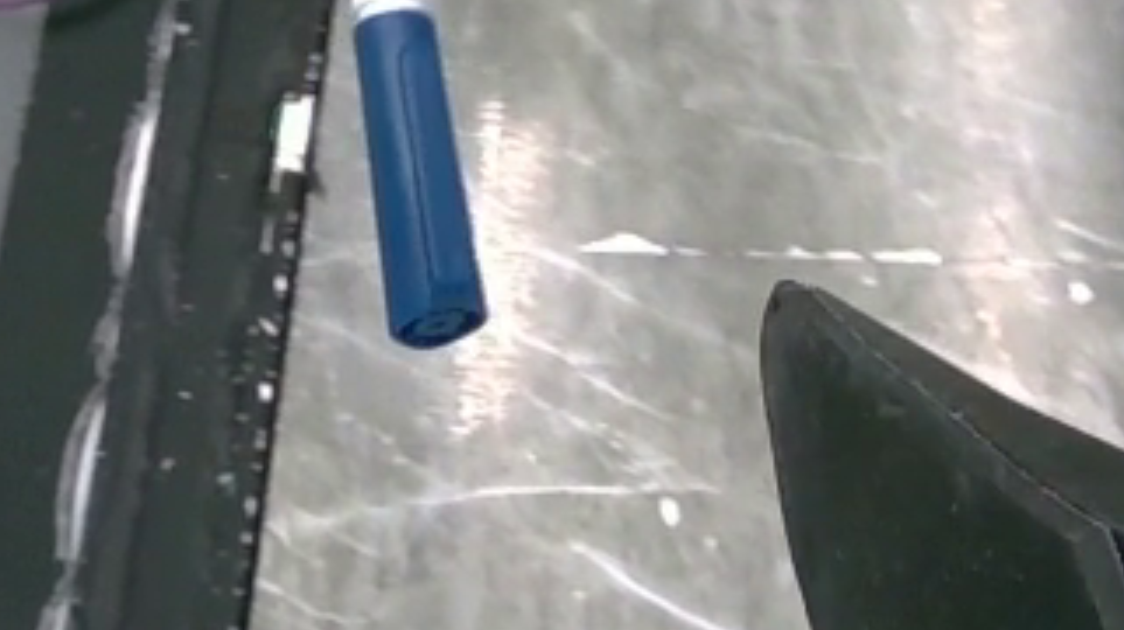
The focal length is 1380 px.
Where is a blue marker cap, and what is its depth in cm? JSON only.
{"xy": [435, 299], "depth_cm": 16.2}
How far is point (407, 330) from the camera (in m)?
0.165
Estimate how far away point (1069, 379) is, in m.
0.411
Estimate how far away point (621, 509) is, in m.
0.432
